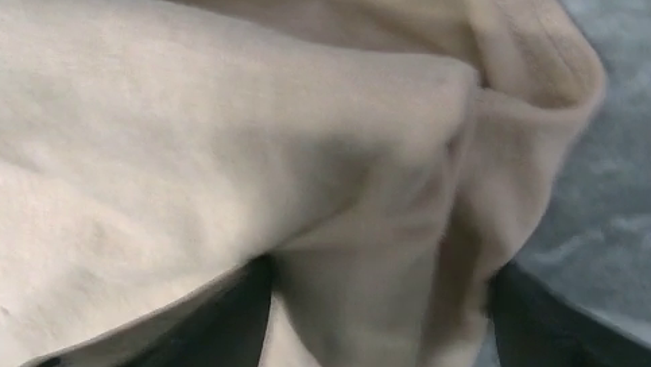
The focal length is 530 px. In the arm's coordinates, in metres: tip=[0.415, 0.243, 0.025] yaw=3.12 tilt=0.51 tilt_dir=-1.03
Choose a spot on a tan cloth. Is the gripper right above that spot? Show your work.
Tan cloth: pixel (364, 89)
Going straight down, the gripper lands at: (378, 268)
Error right in the picture ≈ 0.001 m
Error up in the picture ≈ 0.053 m
Picture right, in the arm's axes = (cos(yaw), sin(yaw)) = (cos(3.12), sin(3.12)) = (-1.000, 0.022)
Picture up, in the arm's axes = (-sin(yaw), cos(yaw)) = (-0.022, -1.000)
Move = error right · picture right + error up · picture up = 0.001 · (-1.000, 0.022) + 0.053 · (-0.022, -1.000) = (-0.002, -0.053) m
Goal = tip + move = (0.415, 0.243) + (-0.002, -0.053) = (0.413, 0.190) m
Length of the move = √((-0.002)² + (-0.053)²) = 0.053 m
Lined up (within 0.02 m)? 0.053 ≥ 0.02, so no
